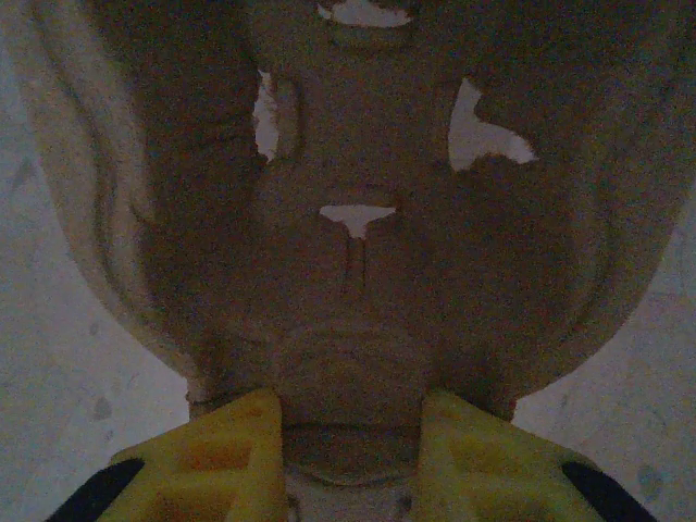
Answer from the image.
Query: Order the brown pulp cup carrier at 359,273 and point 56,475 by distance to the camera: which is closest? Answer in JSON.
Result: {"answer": "brown pulp cup carrier at 359,273"}
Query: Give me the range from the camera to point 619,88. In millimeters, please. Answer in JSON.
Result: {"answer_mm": 67}
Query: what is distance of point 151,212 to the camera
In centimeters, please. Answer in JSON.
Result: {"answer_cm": 7.8}
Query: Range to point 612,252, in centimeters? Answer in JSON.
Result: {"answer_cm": 7.8}
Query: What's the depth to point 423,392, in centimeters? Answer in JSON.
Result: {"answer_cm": 8.9}
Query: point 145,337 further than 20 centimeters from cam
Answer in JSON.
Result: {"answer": false}
